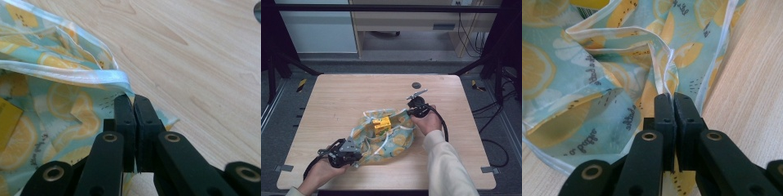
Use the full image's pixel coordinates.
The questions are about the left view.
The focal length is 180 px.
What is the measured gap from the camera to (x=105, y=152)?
6.2cm

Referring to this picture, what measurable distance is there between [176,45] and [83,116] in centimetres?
12.9

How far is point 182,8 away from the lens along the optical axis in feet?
0.728

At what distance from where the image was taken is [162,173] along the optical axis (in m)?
0.071

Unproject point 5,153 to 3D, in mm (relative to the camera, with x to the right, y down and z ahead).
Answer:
(-112, 49, 148)

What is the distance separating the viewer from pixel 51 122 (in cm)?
15.8

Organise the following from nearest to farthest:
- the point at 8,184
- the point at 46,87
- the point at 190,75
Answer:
the point at 8,184, the point at 46,87, the point at 190,75

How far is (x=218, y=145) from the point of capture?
0.171m

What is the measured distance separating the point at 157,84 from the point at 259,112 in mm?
103

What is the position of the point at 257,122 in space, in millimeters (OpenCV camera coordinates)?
(122, 24, 182)

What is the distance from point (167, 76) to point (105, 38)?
8.1cm

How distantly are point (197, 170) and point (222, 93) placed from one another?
15.6cm

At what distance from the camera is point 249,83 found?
0.644 feet

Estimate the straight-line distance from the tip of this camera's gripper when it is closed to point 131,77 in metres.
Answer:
0.078

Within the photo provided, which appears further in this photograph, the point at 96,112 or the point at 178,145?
the point at 96,112

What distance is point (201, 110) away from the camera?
0.593 ft

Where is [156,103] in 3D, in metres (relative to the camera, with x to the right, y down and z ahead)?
(0.026, 0.005, 0.179)

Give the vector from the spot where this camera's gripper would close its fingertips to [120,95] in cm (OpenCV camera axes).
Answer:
(-0.6, -0.8, 0.8)

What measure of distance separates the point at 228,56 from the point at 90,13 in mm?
164

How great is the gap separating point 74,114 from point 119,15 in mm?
129

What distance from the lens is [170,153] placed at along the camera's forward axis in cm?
6.2

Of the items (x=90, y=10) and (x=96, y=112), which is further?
(x=90, y=10)

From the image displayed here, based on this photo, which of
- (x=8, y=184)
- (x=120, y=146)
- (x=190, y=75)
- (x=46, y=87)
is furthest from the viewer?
(x=190, y=75)

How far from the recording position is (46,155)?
14.6cm

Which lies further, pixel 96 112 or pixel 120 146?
pixel 96 112

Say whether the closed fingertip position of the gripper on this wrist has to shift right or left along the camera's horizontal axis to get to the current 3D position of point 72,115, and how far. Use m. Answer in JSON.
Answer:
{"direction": "left", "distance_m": 0.052}

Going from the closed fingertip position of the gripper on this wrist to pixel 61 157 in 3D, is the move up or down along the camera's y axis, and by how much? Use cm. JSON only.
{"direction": "down", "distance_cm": 4.2}
